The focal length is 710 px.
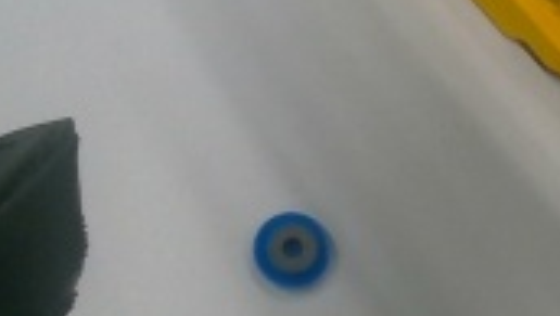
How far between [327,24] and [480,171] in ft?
0.304

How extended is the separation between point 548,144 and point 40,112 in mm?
212

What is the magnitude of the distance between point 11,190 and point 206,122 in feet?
0.714

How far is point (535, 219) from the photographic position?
11.06 inches

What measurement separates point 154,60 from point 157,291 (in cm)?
10.0

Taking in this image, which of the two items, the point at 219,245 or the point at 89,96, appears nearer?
the point at 219,245

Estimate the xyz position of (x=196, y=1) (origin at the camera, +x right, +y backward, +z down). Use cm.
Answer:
(-3.8, -31.8, -7.1)

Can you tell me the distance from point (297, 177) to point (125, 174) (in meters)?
0.069

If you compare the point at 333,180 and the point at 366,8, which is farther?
the point at 366,8

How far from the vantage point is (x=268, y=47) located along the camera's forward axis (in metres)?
0.309

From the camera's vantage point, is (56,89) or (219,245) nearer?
(219,245)

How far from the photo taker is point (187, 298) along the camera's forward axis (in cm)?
26.6

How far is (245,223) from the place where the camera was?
27.8 centimetres

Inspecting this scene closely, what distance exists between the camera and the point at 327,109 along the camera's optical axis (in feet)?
0.978

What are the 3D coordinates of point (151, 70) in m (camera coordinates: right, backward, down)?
(-0.055, -0.303, -0.038)

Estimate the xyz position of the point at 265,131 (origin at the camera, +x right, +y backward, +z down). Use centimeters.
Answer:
(-0.6, -29.3, -1.1)

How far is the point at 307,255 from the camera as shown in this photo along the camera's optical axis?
26.8 centimetres

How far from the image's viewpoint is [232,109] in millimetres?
297

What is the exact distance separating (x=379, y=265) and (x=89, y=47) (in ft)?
0.505

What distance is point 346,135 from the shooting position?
29.3cm

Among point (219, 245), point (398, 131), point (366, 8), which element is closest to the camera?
point (219, 245)

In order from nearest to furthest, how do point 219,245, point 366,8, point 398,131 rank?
point 219,245
point 398,131
point 366,8

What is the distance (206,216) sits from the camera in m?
0.278
